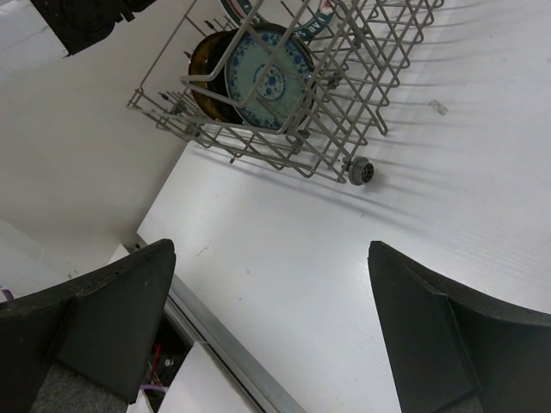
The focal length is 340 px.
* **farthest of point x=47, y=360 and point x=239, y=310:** point x=239, y=310
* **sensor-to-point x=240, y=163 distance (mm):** 626
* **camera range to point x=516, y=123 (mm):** 342
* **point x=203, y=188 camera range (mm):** 667
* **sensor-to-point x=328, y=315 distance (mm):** 388
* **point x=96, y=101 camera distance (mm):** 657
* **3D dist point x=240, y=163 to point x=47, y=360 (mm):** 566
